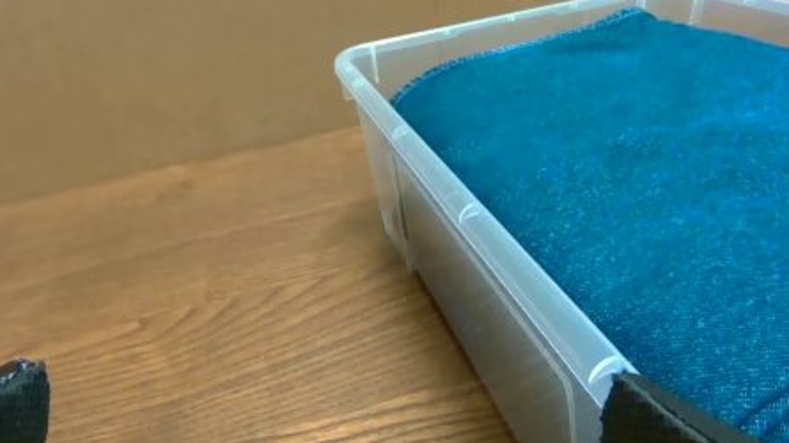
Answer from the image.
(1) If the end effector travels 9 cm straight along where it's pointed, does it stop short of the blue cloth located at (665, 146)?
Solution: yes
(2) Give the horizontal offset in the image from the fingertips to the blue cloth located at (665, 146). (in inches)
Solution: right 5.8 in
